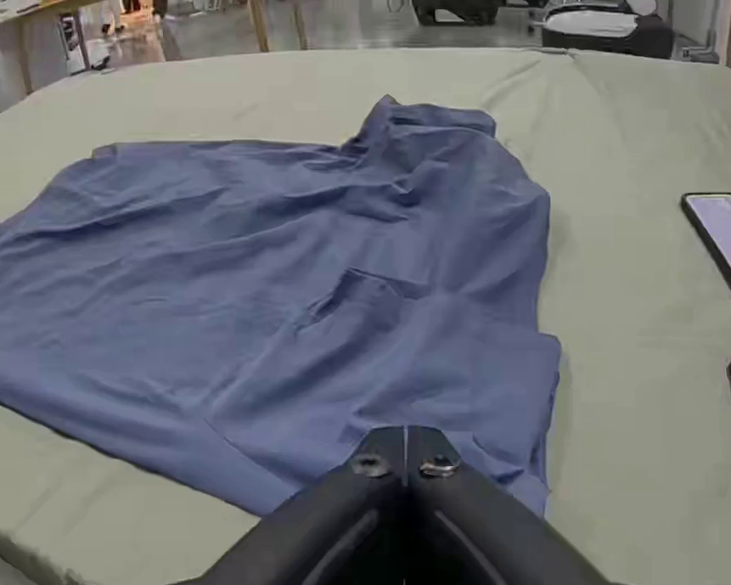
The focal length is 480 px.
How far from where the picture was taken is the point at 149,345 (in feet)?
1.107

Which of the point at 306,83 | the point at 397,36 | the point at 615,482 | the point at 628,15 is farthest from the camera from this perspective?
the point at 397,36

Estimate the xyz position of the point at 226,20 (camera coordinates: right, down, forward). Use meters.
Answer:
(-1.740, -3.182, 5.004)

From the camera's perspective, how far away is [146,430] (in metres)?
0.278

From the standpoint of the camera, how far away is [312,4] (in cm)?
525.8

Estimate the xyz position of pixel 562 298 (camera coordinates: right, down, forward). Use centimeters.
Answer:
(14.9, 0.7, 34.7)

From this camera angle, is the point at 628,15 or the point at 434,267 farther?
the point at 628,15

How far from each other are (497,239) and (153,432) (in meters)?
0.296

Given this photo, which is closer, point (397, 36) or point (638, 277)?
point (638, 277)

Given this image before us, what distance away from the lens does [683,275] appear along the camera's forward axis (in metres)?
0.346

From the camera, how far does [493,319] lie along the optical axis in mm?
331

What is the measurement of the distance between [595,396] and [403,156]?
0.317m

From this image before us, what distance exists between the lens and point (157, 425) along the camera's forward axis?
0.279 m

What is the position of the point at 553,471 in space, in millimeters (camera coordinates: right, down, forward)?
(102, 103, 245)

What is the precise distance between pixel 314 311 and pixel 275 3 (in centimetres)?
644.4

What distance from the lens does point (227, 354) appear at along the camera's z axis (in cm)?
32.4

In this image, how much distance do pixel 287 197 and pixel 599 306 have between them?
0.300m

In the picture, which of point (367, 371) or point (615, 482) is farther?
point (367, 371)

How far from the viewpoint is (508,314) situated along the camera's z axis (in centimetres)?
33.6

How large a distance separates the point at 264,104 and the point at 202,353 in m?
0.586

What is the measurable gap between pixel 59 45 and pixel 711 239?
3.421m

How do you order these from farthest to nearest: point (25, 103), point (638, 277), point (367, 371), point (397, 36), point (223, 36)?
point (223, 36)
point (397, 36)
point (25, 103)
point (638, 277)
point (367, 371)

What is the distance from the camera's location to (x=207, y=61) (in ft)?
3.829
